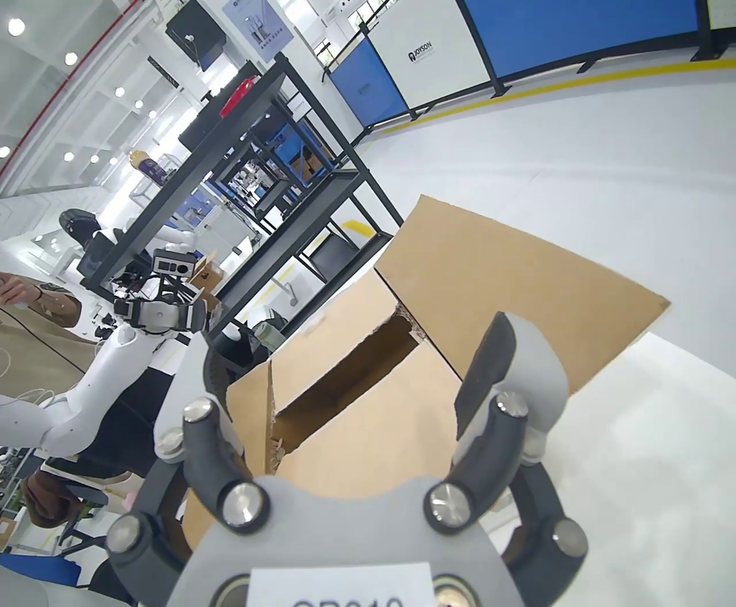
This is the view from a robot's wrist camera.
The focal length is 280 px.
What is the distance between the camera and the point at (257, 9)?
292 cm

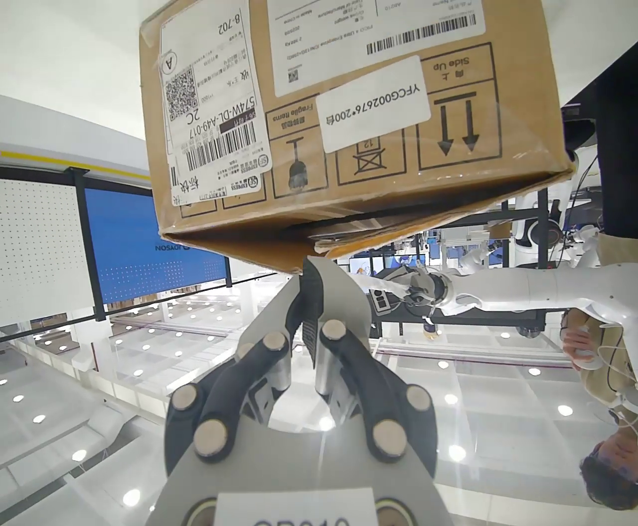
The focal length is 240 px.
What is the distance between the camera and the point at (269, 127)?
13 cm

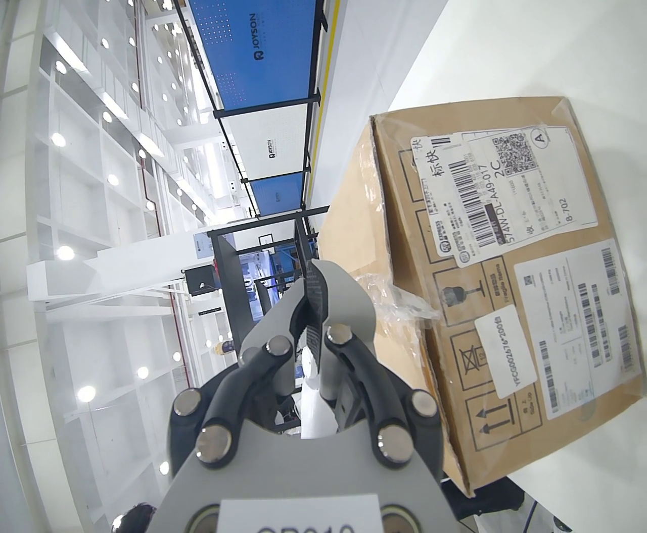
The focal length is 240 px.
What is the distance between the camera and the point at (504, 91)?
21 cm

